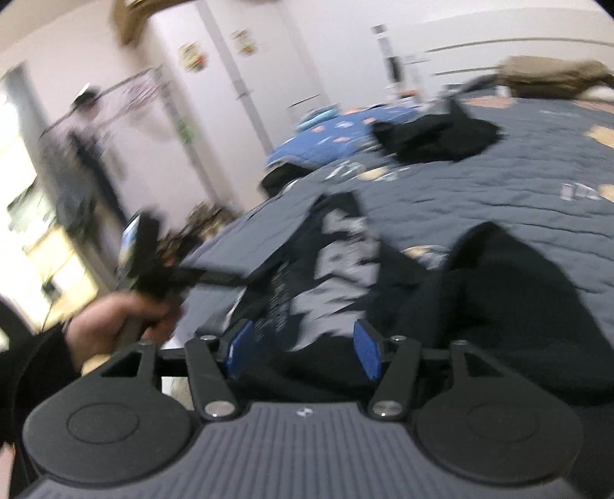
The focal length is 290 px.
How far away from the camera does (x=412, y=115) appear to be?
1169 millimetres

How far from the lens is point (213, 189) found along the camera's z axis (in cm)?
219.7

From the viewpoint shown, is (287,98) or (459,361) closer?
(459,361)

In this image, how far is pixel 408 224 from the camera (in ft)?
1.441

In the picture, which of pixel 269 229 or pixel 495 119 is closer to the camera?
pixel 269 229

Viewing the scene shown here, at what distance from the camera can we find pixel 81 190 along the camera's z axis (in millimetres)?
1467

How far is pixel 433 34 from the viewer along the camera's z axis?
4.156 ft

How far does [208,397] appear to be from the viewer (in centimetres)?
6.2

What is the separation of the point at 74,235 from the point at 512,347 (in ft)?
7.387

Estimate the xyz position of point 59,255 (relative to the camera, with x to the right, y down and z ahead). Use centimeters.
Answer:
(-274.4, -3.1, 232.5)

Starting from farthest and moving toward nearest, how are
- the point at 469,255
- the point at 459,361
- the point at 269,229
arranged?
the point at 269,229
the point at 469,255
the point at 459,361

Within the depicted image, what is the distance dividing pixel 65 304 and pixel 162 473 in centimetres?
329.7

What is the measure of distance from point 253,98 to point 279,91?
260mm

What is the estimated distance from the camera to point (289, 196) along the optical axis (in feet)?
2.408

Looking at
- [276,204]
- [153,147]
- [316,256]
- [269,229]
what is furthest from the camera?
[153,147]

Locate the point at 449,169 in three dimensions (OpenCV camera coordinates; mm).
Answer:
(314, -191, 543)

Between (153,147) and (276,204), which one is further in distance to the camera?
(153,147)

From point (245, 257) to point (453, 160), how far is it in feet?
1.685

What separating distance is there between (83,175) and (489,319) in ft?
7.261

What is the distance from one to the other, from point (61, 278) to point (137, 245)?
3.305m

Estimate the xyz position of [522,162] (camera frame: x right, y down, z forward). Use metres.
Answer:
(0.465, -0.202, 0.453)

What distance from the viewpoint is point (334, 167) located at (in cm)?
74.5

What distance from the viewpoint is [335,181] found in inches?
28.03
